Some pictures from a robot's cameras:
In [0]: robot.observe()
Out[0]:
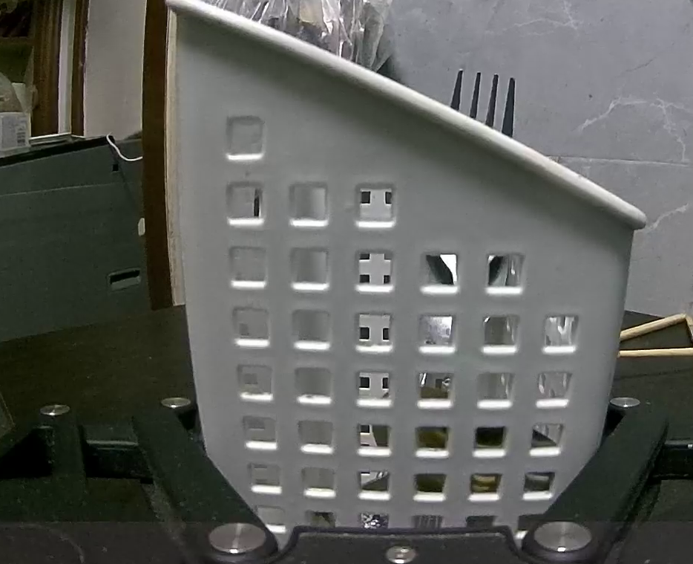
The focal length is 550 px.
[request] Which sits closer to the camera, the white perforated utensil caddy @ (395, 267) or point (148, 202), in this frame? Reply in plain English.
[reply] Going with the white perforated utensil caddy @ (395, 267).
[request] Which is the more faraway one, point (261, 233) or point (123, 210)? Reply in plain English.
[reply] point (123, 210)
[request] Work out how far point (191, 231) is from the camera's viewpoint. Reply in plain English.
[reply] 89 millimetres.
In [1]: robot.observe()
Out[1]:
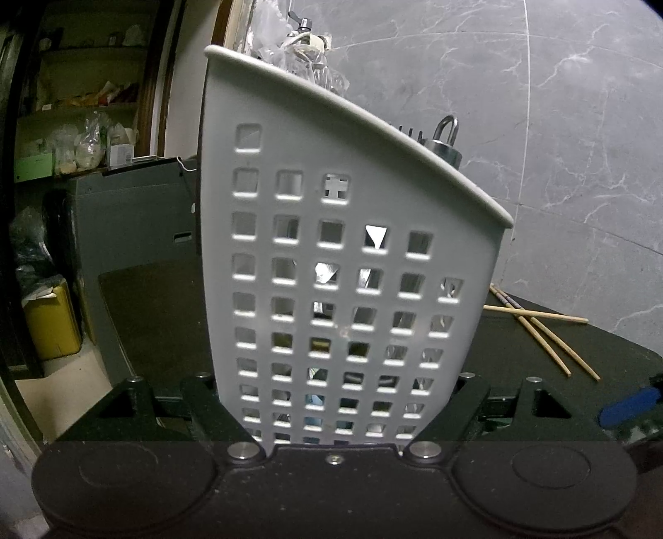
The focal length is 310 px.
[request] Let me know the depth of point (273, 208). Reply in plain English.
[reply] 71 millimetres, roughly.
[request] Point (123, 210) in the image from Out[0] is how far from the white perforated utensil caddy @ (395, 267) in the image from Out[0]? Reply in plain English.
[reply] Roughly 1124 millimetres.
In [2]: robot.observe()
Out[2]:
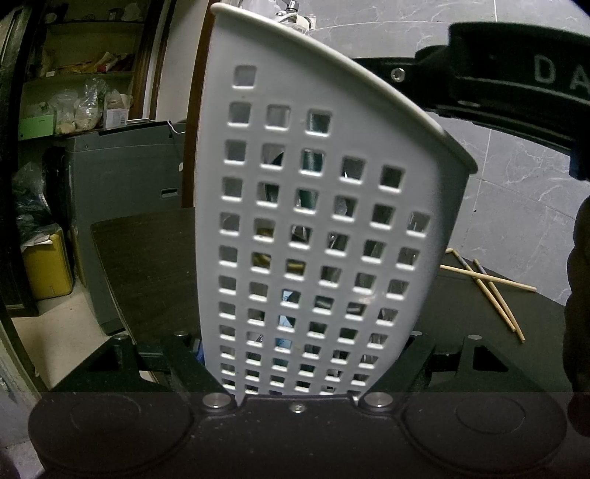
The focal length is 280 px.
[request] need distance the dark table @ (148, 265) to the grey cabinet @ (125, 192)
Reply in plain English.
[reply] I get 827 millimetres.
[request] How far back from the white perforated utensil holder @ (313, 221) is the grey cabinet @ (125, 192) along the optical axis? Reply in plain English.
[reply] 809 millimetres behind.
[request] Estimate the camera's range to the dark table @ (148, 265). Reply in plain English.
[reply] The camera is 261 millimetres from the dark table @ (148, 265).
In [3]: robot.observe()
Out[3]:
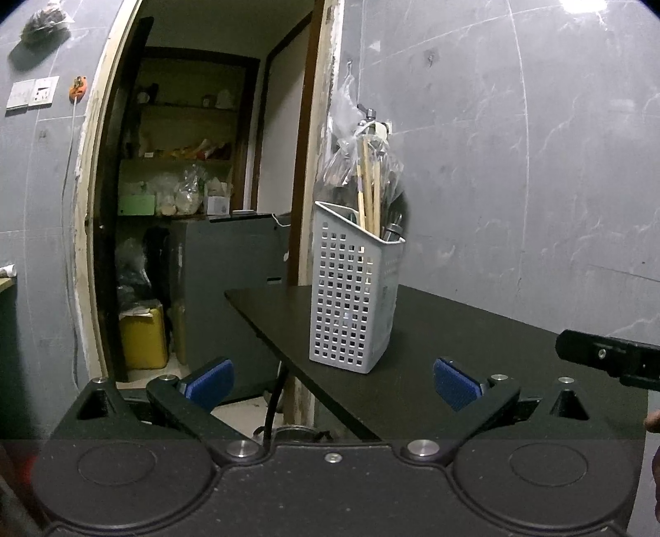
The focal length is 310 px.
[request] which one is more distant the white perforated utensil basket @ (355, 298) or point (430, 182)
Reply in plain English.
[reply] The more distant is point (430, 182).
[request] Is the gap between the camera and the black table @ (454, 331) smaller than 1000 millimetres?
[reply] Yes
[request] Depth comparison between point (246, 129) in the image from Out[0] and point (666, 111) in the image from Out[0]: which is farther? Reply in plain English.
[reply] Probably point (666, 111) in the image from Out[0].
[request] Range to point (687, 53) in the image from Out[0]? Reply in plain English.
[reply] 400 millimetres or so.
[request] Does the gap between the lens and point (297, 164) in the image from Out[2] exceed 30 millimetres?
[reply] Yes
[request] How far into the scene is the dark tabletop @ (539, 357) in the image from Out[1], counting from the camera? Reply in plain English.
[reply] Looks like 270 millimetres.
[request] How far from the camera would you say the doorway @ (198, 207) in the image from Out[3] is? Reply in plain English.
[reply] It's 1912 millimetres away.
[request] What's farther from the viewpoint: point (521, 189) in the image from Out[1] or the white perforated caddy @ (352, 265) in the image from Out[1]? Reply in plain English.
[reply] My answer is point (521, 189) in the image from Out[1].
